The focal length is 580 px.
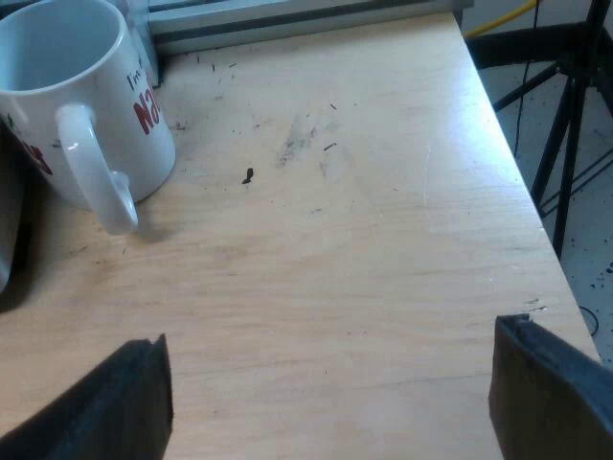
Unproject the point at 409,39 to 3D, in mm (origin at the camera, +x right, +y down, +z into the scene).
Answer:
(69, -148, 433)

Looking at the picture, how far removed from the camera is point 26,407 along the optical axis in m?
0.293

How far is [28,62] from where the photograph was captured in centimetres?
33.9

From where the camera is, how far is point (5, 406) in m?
0.295

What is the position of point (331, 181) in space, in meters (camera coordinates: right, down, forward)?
(0.010, -0.037, 0.362)

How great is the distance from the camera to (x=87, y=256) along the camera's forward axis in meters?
0.344

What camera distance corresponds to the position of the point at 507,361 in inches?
4.02

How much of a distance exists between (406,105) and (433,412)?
209 millimetres

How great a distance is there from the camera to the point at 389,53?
1.399 feet

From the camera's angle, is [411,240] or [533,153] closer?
[411,240]

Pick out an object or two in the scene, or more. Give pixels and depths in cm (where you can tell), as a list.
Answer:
- white mug [81,104]: 30.0 cm
- black stand [560,115]

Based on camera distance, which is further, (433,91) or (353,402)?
(433,91)

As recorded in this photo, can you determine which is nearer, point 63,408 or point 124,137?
point 63,408

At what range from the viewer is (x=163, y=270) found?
13.15 inches

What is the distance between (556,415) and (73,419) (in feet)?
0.223

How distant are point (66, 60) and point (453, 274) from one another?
259 millimetres

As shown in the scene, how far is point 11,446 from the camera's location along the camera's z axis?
0.239 ft

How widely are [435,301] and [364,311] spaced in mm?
38
